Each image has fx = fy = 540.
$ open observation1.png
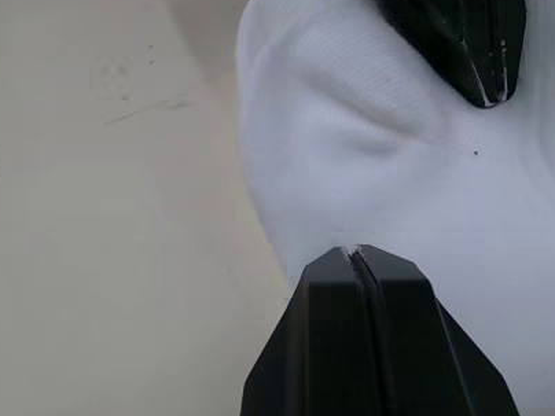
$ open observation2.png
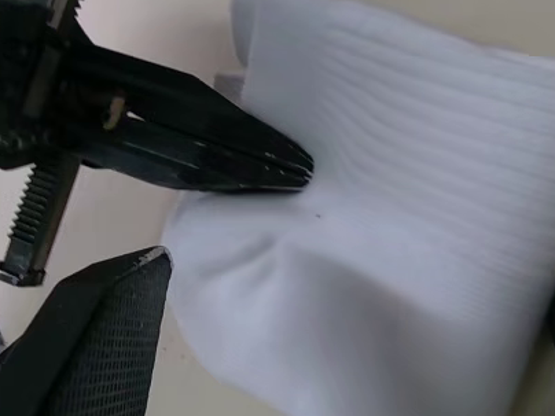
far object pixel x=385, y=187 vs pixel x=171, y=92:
Pixel x=171, y=92
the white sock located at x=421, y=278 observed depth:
10.2 cm
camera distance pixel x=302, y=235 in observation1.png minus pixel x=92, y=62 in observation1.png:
-5.1 cm
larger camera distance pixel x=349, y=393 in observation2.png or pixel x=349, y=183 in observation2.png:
Pixel x=349, y=183 in observation2.png
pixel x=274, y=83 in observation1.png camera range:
11.8 cm
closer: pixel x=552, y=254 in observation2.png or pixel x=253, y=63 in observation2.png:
Pixel x=552, y=254 in observation2.png
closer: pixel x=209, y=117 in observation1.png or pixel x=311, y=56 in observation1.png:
Pixel x=311, y=56 in observation1.png
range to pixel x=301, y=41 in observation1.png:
11.7 cm
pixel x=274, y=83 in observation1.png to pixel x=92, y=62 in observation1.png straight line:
7.0 cm
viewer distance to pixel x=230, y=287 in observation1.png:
12.1 cm
